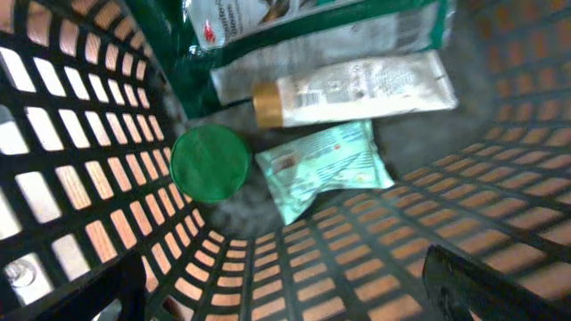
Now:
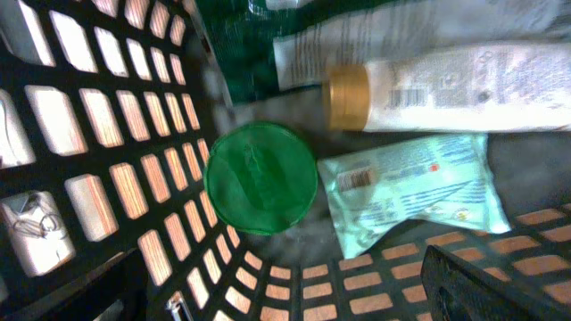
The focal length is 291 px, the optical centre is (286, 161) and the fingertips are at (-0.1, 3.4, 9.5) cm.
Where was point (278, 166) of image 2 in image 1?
[220, 151]
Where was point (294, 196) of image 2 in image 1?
[233, 170]
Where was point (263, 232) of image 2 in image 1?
[214, 199]
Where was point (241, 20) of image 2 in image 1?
[185, 59]
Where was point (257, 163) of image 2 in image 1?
[205, 152]
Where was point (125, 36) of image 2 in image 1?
[106, 77]
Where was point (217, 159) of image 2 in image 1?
[176, 153]
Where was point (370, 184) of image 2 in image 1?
[294, 164]
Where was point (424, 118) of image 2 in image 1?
[321, 112]
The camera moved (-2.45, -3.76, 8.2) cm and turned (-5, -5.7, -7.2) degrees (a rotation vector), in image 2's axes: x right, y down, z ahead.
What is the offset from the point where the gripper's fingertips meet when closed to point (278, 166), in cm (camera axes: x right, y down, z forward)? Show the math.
Same point in image 1: (220, 151)
Lens distortion: small
With the camera's turn undone = (220, 151) rotated by (5, 5.7, 7.2) degrees = (253, 120)
Shift in y = 120 - 166 = -46 px
Pixels from centre = 120 - 161 = -41 px
Depth = (focal length * move down - pixels from centre * move ahead) / shift = (291 * (-3.76) - (-41) * 8.2) / (-46) = (-1094.16 - (-336.2)) / (-46) = -757.96 / (-46) = 16.5 cm
Right of the camera = (x - centre x) * depth / focal length = (278 - 286) * 16.5 / 291 = -0.5 cm
Down from the camera = (y - centre y) * depth / focal length = (166 - 161) * 16.5 / 291 = 0.3 cm
Offset = (right, down, depth) - fingertips = (-0.5, 0.3, 16.5) - (-0.1, 3.4, 9.5) = (-0.4, -3.1, 7.0) cm
Is that point where the fingertips would close? no
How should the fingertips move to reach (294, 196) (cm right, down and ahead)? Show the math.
Same point in image 1: (233, 170)
Lens distortion: small
With the camera's turn undone = (233, 170) rotated by (5, 5.7, 7.2) degrees = (263, 140)
Shift in y = 140 - 196 = -56 px
Pixels from centre = 140 - 161 = -21 px
Depth = (focal length * move down - pixels from centre * move ahead) / shift = (291 * (-3.76) - (-21) * 8.2) / (-56) = (-1094.16 - (-172.2)) / (-56) = -921.96 / (-56) = 16.5 cm
Right of the camera = (x - centre x) * depth / focal length = (294 - 286) * 16.5 / 291 = 0.5 cm
Down from the camera = (y - centre y) * depth / focal length = (196 - 161) * 16.5 / 291 = 2.0 cm
Offset = (right, down, depth) - fingertips = (0.5, 2.0, 16.5) - (-0.1, 3.4, 9.5) = (0.6, -1.4, 7.0) cm
Is that point where the fingertips would close? no
